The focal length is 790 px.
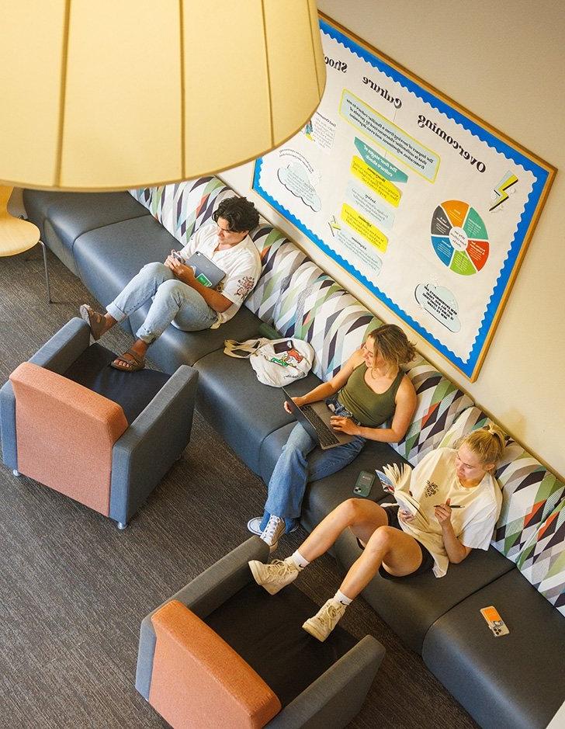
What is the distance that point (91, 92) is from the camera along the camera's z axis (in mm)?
604

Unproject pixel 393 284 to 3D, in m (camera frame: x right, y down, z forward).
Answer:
(0.57, -0.41, 4.03)

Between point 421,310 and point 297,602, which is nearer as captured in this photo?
point 297,602

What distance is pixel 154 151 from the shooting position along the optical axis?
2.07 feet

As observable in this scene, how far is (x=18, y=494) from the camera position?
3877mm

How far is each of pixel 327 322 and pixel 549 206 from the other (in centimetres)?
138

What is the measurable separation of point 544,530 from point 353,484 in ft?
2.87

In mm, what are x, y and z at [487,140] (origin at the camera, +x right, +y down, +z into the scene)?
(854, -937, 3283)

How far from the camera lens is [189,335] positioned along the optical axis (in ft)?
14.1

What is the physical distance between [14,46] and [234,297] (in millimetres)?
3801

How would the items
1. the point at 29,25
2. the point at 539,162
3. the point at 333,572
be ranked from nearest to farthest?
the point at 29,25 < the point at 539,162 < the point at 333,572

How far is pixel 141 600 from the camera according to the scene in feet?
11.6

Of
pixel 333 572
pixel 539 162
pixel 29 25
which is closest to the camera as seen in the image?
pixel 29 25

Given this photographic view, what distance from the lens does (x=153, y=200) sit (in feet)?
16.5

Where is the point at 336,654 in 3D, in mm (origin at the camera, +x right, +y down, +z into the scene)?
(211, 1135, 3082)

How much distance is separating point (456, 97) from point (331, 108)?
0.84 meters

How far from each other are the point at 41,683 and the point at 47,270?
8.91 feet

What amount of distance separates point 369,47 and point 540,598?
261 centimetres

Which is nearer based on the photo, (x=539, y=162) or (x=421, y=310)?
(x=539, y=162)

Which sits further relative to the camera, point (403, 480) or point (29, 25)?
point (403, 480)

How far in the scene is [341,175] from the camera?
412 centimetres

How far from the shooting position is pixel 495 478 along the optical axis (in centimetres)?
354

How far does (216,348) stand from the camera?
4.28m
